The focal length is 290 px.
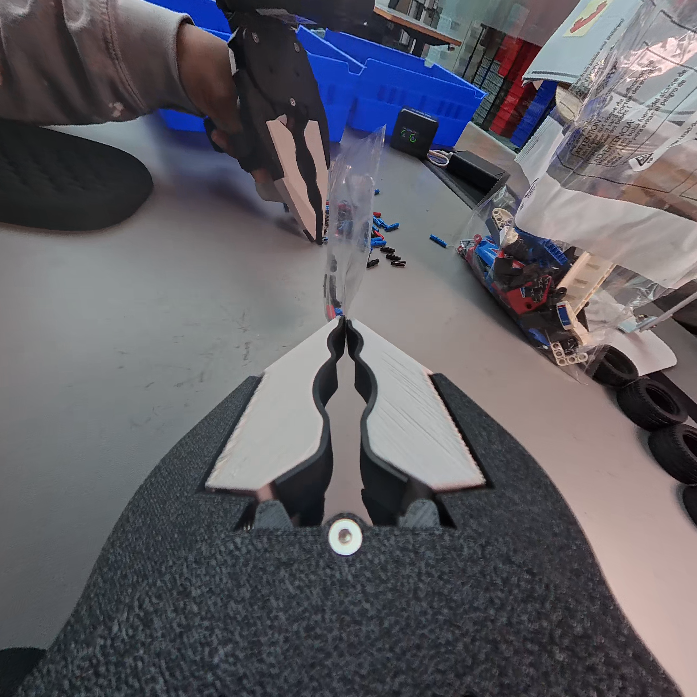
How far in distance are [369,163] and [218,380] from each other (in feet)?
0.490

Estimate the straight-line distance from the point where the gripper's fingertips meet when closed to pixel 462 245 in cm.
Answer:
27.5

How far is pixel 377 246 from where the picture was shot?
0.331 meters

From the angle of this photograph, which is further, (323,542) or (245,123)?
(245,123)

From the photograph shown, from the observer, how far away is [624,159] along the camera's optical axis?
190 millimetres

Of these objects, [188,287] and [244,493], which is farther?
[188,287]

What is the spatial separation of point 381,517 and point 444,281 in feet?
0.822

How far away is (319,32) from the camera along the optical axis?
0.632 m

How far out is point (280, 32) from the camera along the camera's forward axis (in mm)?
232

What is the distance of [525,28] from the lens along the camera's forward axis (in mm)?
3504

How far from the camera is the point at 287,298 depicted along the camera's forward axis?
247 mm

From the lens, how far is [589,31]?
29.1 centimetres

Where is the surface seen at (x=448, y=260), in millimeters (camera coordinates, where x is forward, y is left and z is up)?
(354, -121, 106)

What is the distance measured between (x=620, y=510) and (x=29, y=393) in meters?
0.372

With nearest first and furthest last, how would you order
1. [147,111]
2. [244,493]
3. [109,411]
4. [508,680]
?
1. [508,680]
2. [244,493]
3. [109,411]
4. [147,111]

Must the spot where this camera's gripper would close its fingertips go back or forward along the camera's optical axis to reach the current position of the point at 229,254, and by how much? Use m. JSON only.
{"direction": "forward", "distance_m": 0.110}

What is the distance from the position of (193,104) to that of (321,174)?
12.3 cm

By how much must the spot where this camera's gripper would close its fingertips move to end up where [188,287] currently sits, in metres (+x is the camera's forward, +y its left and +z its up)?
(0.075, 0.124, 0.033)

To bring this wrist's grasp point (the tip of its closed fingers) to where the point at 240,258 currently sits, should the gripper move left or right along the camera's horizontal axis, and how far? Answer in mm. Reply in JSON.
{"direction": "left", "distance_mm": 97}

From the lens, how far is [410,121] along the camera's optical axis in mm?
521

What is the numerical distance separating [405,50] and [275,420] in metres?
4.635

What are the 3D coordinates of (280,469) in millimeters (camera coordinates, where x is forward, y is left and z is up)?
(67, 16, -28)

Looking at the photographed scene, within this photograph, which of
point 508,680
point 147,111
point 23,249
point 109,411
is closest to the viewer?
point 508,680

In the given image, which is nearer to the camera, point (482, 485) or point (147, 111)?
point (482, 485)

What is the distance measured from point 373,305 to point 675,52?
23.2cm

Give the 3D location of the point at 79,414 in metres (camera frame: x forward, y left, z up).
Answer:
(0.156, 0.144, -0.035)

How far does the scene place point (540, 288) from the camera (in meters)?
0.262
